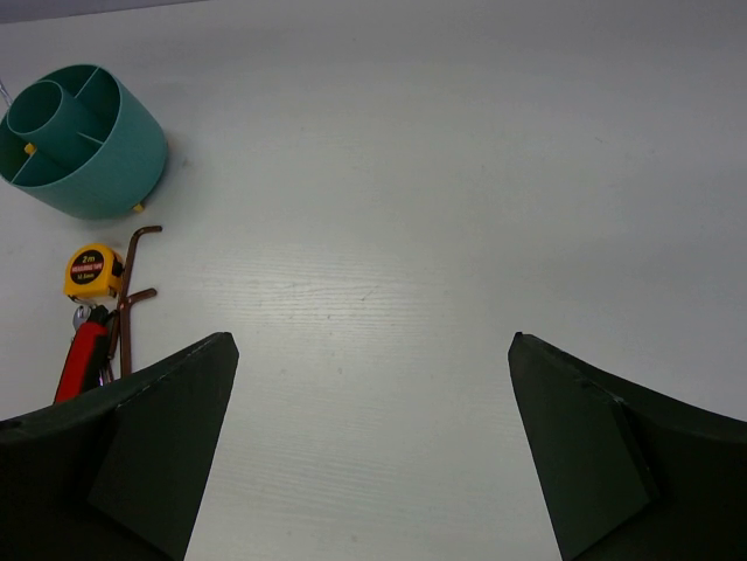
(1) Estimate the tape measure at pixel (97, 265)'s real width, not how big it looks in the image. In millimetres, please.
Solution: around 58mm
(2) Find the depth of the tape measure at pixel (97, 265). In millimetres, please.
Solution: around 476mm
